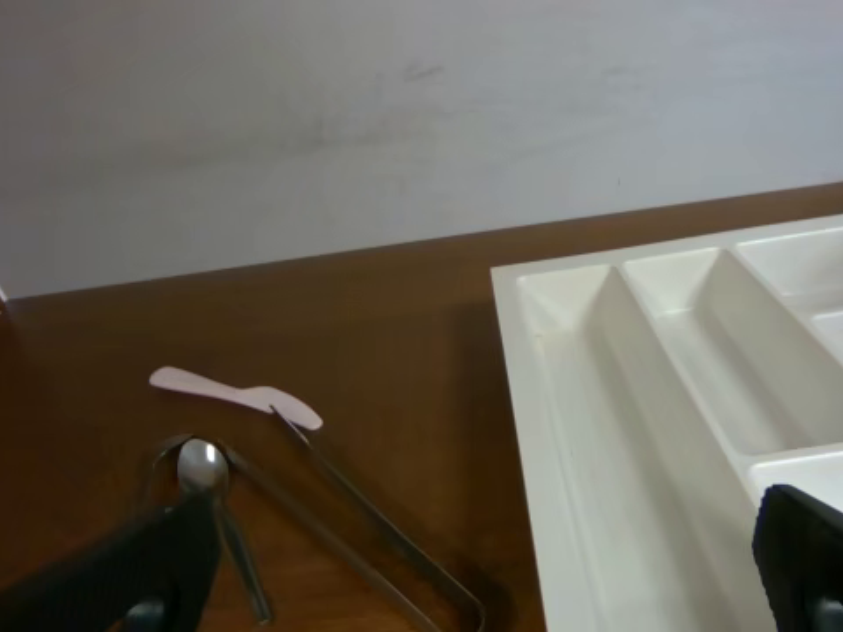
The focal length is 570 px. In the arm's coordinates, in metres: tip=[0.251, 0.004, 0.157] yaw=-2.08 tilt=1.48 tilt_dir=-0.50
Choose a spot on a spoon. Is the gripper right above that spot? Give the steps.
Spoon: pixel (201, 462)
Where the gripper would land: below the picture
Offset right in the picture ~ -0.196 m
Offset up in the picture ~ 0.184 m
Picture right, in the arm's axes = (cos(yaw), sin(yaw)) = (cos(-2.08), sin(-2.08)) = (-0.487, -0.873)
Picture up, in the arm's axes = (-sin(yaw), cos(yaw)) = (0.873, -0.487)
Move = offset right * picture right + offset up * picture up = -0.196 * (-0.487, -0.873) + 0.184 * (0.873, -0.487) = (0.256, 0.082) m
Goal = tip + move = (0.251, 0.004) + (0.256, 0.082) = (0.507, 0.086) m
Length of the move = sqrt(0.256**2 + 0.082**2) = 0.269 m
Lined up (within 0.02 m)? 0.269 >= 0.02, so no
